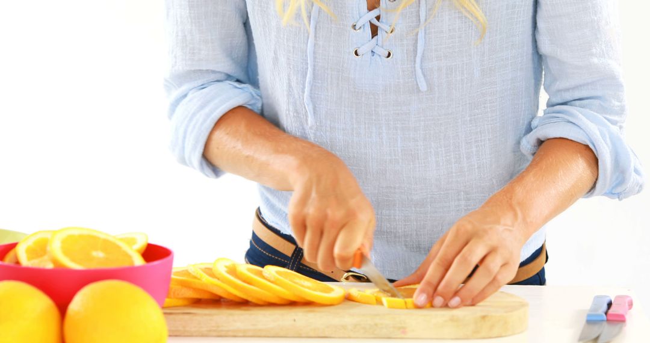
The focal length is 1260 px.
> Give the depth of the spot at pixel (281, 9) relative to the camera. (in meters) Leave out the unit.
1.34
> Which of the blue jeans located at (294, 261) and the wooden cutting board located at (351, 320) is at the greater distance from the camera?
blue jeans
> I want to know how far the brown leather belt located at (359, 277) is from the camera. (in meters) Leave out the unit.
1.31
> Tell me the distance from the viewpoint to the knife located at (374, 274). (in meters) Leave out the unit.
1.19
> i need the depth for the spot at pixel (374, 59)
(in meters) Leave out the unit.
1.34
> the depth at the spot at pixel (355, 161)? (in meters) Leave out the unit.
1.36
